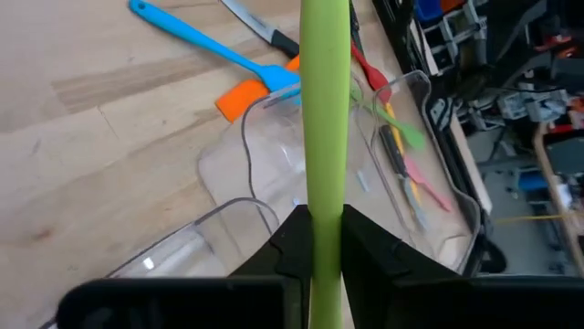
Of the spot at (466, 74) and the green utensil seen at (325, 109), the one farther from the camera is the spot at (466, 74).
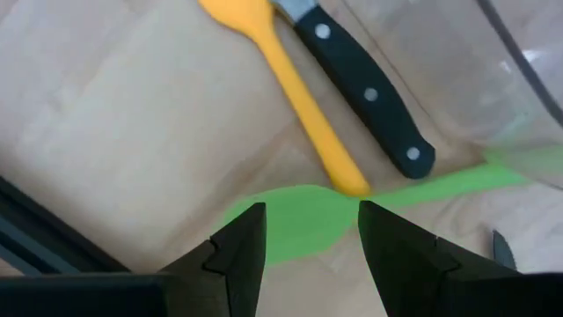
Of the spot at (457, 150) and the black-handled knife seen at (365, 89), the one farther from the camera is the spot at (457, 150).
